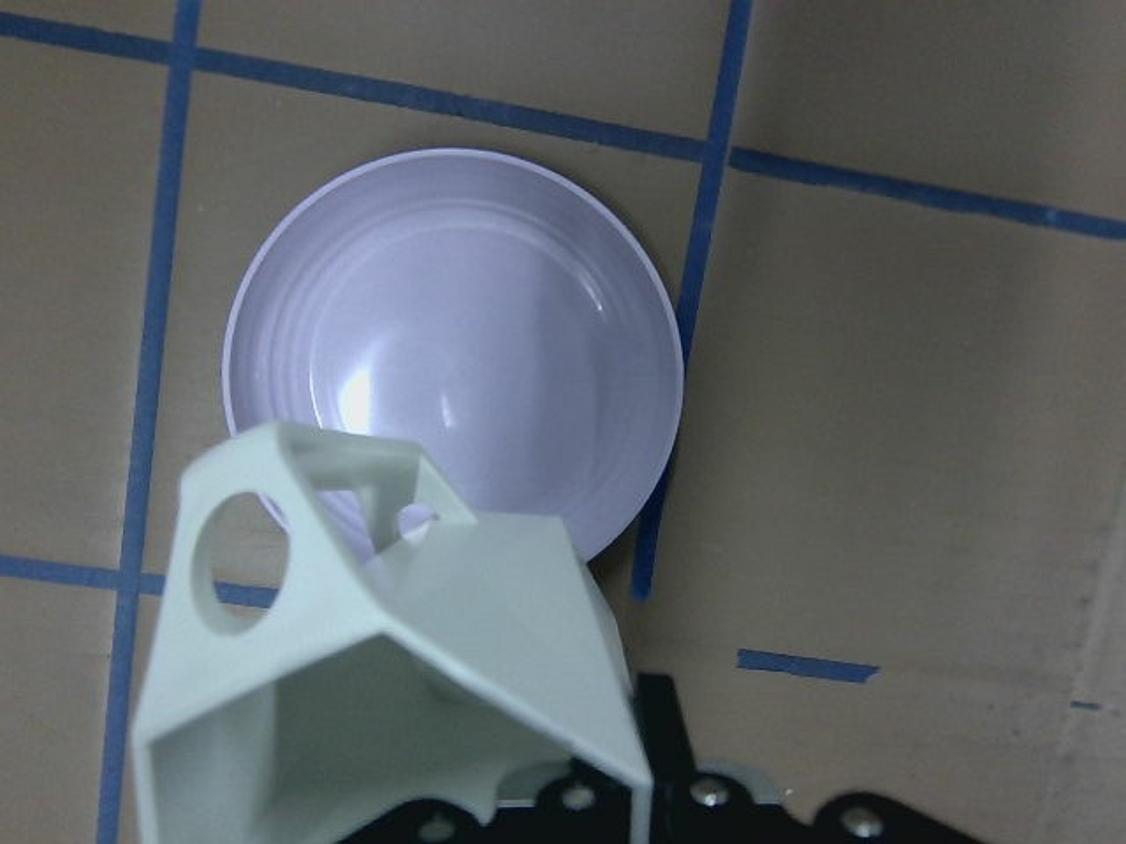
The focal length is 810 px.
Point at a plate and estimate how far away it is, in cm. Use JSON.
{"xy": [451, 299], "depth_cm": 36.3}
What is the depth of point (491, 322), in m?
0.37
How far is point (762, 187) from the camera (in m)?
0.37
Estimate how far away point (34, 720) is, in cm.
38.5
